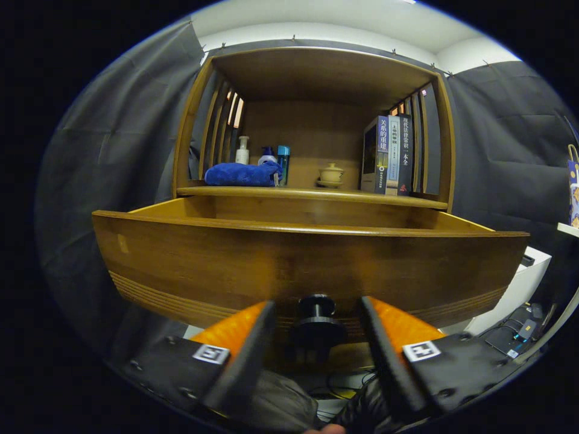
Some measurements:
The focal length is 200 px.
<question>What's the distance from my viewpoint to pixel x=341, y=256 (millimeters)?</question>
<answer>132mm</answer>
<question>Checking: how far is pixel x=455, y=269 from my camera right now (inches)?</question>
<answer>4.9in</answer>
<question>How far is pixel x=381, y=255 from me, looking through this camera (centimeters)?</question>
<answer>12.8cm</answer>
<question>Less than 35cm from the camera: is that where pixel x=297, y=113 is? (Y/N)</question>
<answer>N</answer>
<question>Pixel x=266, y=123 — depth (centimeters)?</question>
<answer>71.1cm</answer>
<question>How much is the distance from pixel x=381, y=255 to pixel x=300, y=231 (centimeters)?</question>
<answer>6.2cm</answer>
